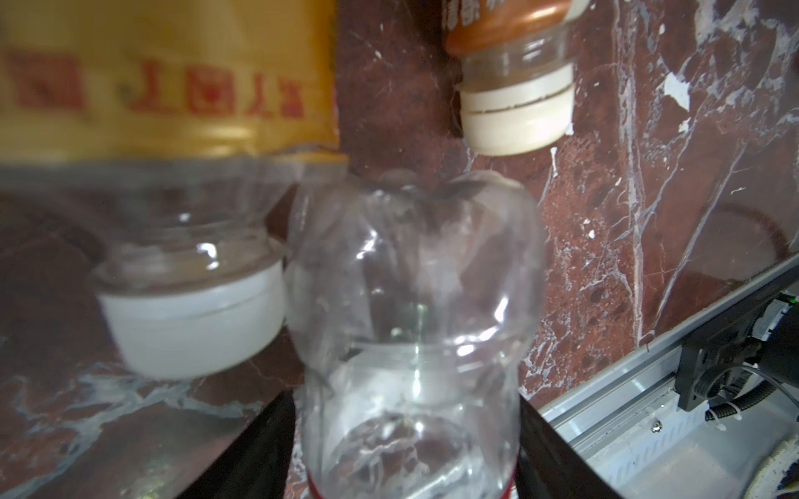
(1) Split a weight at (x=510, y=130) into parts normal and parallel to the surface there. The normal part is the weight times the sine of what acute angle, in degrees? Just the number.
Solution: 51
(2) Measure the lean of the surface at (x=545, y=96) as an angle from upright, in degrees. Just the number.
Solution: 80
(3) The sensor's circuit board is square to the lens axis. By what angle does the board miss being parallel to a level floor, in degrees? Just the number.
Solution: 27
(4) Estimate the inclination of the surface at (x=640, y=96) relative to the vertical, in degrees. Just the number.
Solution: 90
